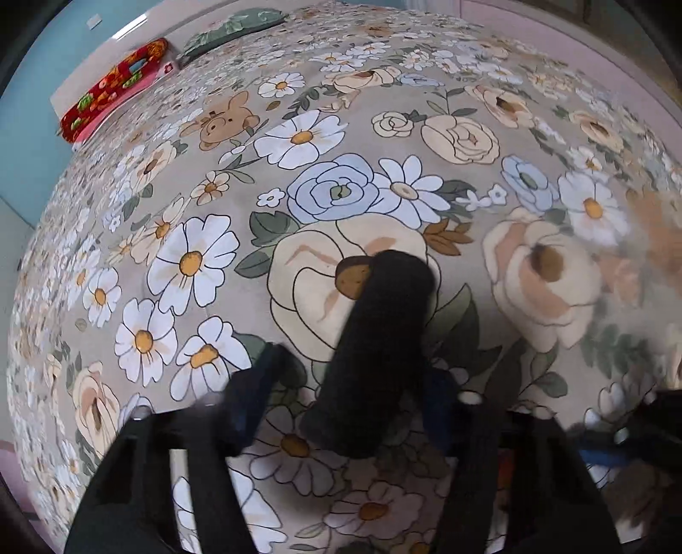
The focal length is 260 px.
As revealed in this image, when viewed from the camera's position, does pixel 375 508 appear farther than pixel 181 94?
No

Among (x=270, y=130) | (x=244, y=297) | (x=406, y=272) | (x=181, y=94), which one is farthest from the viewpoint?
(x=181, y=94)

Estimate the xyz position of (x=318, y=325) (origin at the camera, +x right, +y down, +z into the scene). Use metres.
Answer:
(-0.013, 0.020, 0.126)

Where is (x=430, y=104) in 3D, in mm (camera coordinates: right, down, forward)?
(81, -170, 196)

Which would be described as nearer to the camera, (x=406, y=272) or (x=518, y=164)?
(x=406, y=272)

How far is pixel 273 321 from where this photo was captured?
12.9 centimetres

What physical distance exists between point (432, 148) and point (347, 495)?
21.9 centimetres

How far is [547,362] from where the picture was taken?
10.0 centimetres

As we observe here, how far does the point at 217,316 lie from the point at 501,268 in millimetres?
159

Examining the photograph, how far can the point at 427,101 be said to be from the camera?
199 millimetres

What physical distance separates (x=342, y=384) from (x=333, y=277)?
2.52 inches

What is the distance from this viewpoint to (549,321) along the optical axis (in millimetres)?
107

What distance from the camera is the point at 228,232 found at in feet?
0.525

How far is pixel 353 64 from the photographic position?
0.269 metres

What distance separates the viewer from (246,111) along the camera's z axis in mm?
247

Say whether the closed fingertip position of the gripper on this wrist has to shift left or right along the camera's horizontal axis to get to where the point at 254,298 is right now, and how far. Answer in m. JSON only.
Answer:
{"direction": "left", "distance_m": 0.049}

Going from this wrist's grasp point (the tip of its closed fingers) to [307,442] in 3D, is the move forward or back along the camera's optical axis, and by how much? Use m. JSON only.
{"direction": "back", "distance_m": 0.029}

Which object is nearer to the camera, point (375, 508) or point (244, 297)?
point (375, 508)

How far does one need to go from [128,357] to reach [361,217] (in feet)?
0.610

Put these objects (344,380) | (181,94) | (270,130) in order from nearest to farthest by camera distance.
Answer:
1. (344,380)
2. (270,130)
3. (181,94)

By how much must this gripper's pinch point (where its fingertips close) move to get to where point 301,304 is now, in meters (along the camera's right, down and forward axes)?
(-0.022, -0.025, 0.001)

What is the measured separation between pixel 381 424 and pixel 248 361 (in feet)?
0.241

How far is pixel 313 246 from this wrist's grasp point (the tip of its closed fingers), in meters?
0.060

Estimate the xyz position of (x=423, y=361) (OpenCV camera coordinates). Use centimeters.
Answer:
(3.4, 3.3, 10.5)

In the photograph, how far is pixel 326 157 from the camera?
0.586 feet

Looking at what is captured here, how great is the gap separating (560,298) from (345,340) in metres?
0.122

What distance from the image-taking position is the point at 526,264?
4.80 inches
